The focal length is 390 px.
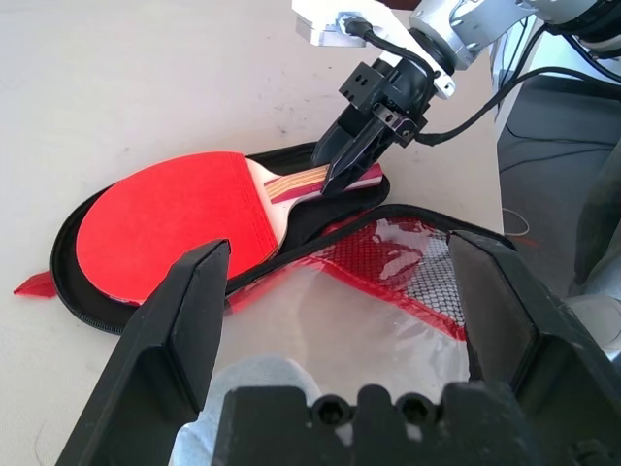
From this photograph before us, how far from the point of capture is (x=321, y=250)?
299 millimetres

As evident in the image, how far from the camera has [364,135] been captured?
0.30 metres

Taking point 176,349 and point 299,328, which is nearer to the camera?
point 176,349

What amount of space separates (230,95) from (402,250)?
312 millimetres

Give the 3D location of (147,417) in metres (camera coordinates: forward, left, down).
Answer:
(0.079, 0.033, 0.038)

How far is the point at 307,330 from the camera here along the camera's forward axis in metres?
0.28

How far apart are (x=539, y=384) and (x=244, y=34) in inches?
26.00

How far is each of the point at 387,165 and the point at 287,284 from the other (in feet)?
0.61

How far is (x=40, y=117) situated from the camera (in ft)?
1.42

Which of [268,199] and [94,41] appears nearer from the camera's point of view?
[268,199]

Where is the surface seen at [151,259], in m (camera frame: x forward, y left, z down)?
(0.285, 0.117, 0.019)

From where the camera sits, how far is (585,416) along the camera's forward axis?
7.3 cm

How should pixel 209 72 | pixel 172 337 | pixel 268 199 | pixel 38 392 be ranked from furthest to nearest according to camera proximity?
pixel 209 72
pixel 268 199
pixel 38 392
pixel 172 337

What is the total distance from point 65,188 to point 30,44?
34.3 centimetres

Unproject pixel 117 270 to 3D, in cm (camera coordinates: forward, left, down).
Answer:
(27.7, 13.9, 2.6)

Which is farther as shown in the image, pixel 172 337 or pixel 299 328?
pixel 299 328

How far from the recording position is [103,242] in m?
0.29

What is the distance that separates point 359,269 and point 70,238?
234 millimetres

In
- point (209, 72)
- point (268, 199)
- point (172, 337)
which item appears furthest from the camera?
point (209, 72)

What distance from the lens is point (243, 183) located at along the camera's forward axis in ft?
1.12

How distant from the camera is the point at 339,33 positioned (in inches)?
10.67

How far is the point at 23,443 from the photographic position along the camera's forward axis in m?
0.22

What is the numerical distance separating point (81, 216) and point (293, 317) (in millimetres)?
203
